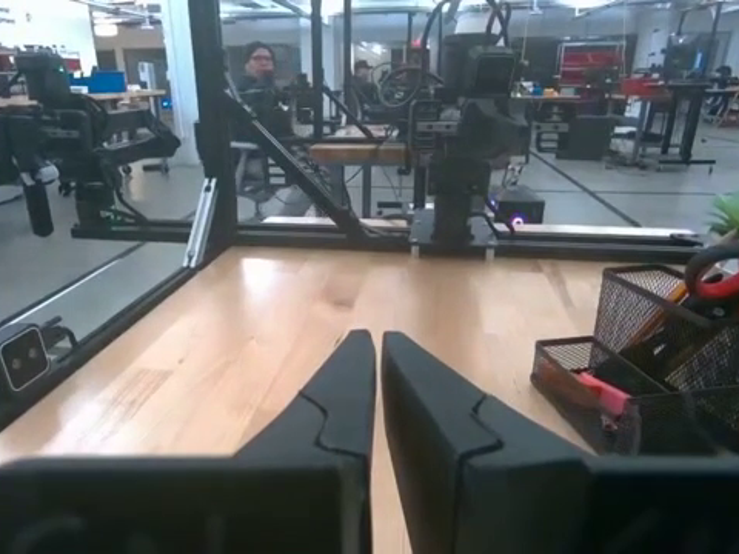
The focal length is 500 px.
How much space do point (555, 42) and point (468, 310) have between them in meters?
4.598

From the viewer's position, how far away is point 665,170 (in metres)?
4.622

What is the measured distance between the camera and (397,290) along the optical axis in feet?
2.063

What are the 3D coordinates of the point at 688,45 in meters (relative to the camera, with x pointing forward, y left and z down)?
(4.373, -2.675, -1.948)

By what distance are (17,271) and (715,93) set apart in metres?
5.670

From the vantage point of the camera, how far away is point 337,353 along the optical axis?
88 mm

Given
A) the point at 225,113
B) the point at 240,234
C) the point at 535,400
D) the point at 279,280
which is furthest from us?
the point at 240,234

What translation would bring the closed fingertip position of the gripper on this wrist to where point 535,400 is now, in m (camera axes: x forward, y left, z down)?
(0.306, -0.131, 0.082)

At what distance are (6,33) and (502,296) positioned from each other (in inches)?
196.52

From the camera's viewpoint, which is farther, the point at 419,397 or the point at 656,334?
the point at 656,334

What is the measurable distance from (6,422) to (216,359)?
0.172m

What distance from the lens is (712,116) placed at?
4.720 metres

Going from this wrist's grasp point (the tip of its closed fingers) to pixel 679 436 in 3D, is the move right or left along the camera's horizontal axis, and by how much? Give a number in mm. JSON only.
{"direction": "right", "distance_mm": 198}

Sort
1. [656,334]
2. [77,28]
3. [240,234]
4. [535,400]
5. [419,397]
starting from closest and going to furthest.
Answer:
[419,397], [656,334], [535,400], [240,234], [77,28]

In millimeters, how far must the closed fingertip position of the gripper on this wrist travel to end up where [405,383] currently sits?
29

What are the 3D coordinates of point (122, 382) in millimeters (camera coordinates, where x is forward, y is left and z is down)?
(425, 218, 93)

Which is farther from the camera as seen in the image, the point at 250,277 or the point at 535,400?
the point at 250,277

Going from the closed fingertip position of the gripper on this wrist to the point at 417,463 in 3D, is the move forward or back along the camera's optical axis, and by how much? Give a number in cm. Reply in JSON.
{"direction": "back", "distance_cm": 3.4}

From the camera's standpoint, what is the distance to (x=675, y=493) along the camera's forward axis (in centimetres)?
3.7

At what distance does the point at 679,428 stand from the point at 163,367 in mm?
408

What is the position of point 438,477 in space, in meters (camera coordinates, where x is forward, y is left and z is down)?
(0.067, -0.009, 0.027)

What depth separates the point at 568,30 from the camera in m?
4.403

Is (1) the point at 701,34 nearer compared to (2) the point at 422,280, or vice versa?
(2) the point at 422,280

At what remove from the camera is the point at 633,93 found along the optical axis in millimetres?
4470

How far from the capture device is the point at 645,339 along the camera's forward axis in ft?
1.300

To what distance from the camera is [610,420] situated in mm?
363

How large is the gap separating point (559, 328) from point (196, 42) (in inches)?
23.83
